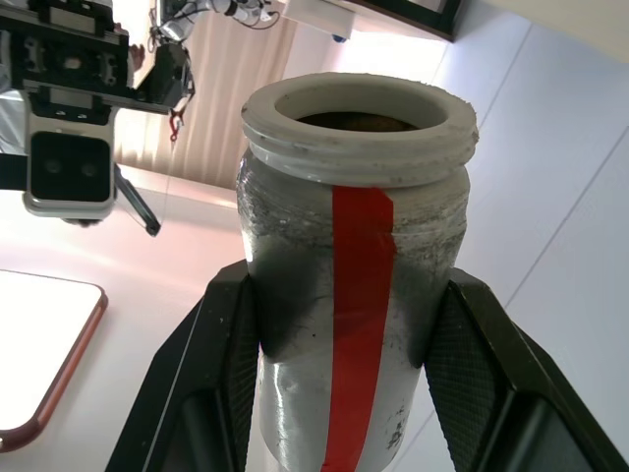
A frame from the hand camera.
Prompt: Is the point at x=48, y=131 more than 500 mm from where the picture was taken? Reply YES or NO.
Response: NO

Prompt: How far away does the point at x=54, y=407 sit from the point where this was shot?
Response: approximately 1116 mm

Prompt: How far off is the point at x=280, y=442 from the point at x=150, y=388?
Response: approximately 52 mm

